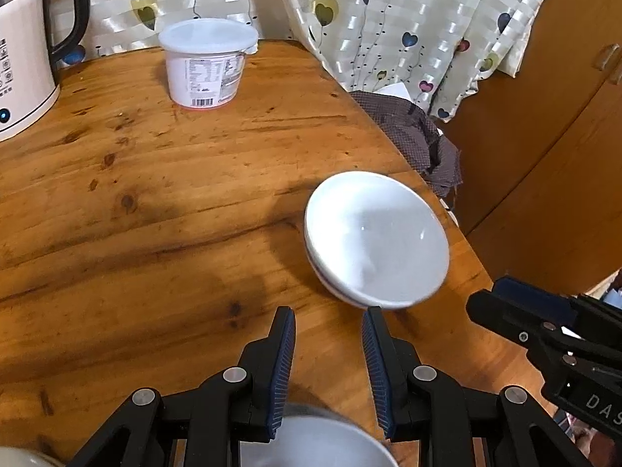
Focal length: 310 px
Jaw opening for the white bowl near (376,239)?
0.110m
Give the depth of the white bowl near (376,239) relative to the camera.
0.256m
